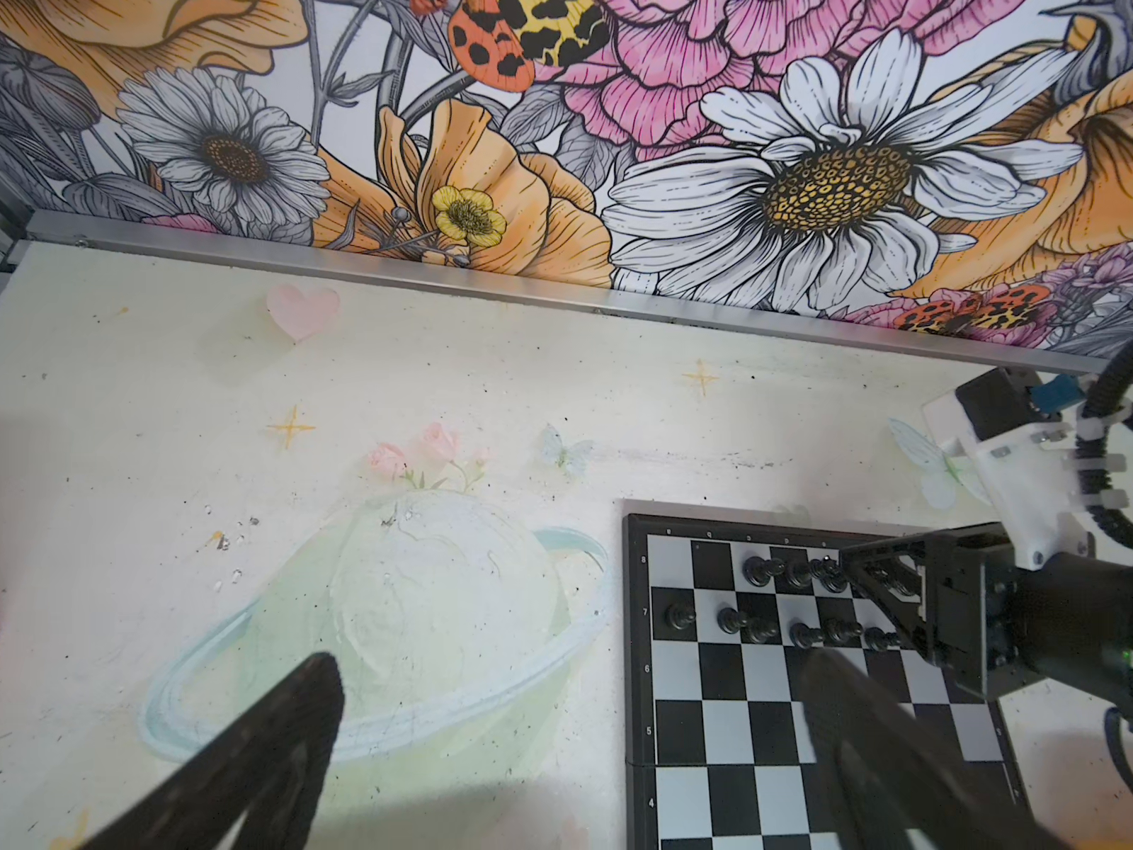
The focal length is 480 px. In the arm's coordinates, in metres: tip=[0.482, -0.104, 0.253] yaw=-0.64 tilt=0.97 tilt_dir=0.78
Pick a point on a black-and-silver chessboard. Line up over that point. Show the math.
Black-and-silver chessboard: at (723, 777)
Spot straight below the gripper: (494, 683)
Error right in the image ≈ 0.141 m
Error up in the image ≈ -0.050 m
Image right, in the arm's axes = (cos(yaw), sin(yaw)) = (cos(-0.64), sin(-0.64)) = (0.802, -0.597)
Image up, in the arm's axes = (-sin(yaw), cos(yaw)) = (0.597, 0.802)
Move = error right · image right + error up · image up = 0.141 · (0.802, -0.597) + (-0.050) · (0.597, 0.802) = (0.083, -0.124) m
New position = tip + move = (0.482, -0.104) + (0.083, -0.124) = (0.565, -0.228) m
Length of the move = √(0.083² + (-0.124)²) = 0.149 m
Already lined up (within 0.02 m)? 0.149 ≥ 0.02, so no
